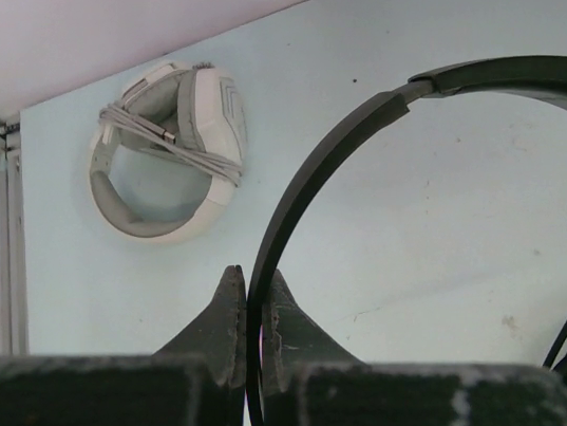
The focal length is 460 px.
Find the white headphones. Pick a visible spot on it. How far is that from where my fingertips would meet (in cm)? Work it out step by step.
Where the fingertips would meet: pixel (256, 277), depth ≈ 14.9 cm
White headphones: pixel (175, 118), depth ≈ 47.8 cm
Forward = object depth - fingertip depth = 47.8 - 14.9 = 32.9 cm
Right of the fingertips ≈ -9.1 cm
Down from the fingertips ≈ -12.7 cm
Distance = sqrt(forward^2 + right^2 + down^2) = sqrt(32.9^2 + (-9.1)^2 + (-12.7)^2) = 36.4 cm
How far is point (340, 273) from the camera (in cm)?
45.9
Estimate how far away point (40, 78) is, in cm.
60.6
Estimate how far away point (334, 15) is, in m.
0.559
